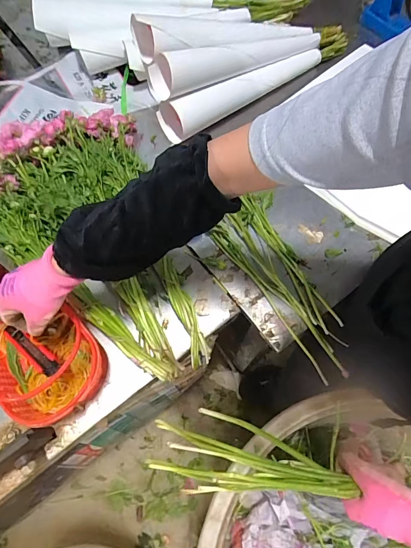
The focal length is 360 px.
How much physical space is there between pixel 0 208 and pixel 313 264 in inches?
20.93

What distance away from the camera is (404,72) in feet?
0.696

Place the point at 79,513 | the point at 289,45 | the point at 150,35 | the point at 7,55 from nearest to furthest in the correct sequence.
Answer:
the point at 150,35 → the point at 289,45 → the point at 7,55 → the point at 79,513

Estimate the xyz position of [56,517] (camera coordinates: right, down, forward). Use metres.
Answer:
(-0.456, 0.745, 1.125)

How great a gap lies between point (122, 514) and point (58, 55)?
1311mm

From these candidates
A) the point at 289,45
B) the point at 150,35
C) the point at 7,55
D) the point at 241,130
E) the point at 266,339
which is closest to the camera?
the point at 241,130

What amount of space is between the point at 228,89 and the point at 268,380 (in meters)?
0.933

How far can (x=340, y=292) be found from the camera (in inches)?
24.21

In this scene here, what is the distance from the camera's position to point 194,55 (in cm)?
66.8

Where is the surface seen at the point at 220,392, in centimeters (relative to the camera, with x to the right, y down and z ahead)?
(5.3, 41.7, 126.8)

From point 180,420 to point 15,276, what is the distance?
3.141ft

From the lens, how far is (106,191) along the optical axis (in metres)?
0.617

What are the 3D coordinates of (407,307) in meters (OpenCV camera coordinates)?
(0.277, 0.045, 0.481)

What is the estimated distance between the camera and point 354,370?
56.6 cm

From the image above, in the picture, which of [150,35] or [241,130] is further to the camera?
[150,35]

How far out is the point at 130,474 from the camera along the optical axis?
1.199m

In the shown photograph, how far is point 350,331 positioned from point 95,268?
1.371 feet

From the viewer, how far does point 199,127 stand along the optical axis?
724mm

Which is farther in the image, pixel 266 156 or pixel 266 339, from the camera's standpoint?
pixel 266 339

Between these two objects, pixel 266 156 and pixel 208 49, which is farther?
pixel 208 49

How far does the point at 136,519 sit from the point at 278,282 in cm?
98.3

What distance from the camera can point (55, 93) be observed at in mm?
782

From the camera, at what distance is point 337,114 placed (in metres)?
0.250
